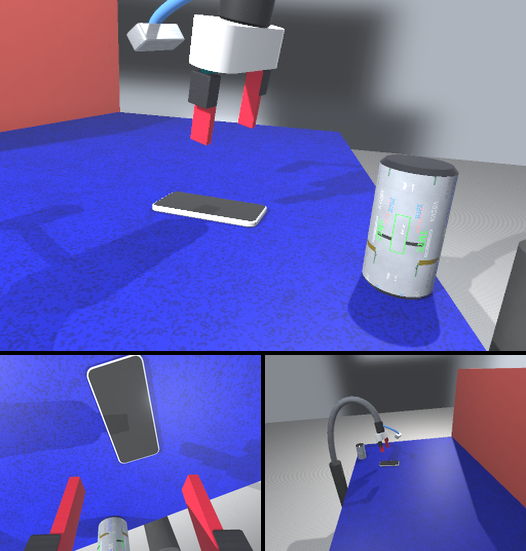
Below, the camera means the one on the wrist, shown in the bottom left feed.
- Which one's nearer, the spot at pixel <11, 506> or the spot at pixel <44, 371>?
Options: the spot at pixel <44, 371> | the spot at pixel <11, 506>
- the spot at pixel <44, 371>
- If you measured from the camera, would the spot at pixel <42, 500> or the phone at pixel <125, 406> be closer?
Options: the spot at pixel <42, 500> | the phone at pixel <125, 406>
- the phone at pixel <125, 406>
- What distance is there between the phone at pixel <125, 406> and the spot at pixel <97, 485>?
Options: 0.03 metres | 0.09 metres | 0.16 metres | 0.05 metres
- 0.16 metres
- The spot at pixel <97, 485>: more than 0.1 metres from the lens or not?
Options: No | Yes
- Yes
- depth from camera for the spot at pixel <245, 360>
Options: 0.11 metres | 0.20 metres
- 0.20 metres
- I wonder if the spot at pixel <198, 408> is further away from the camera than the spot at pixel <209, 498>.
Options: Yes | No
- No
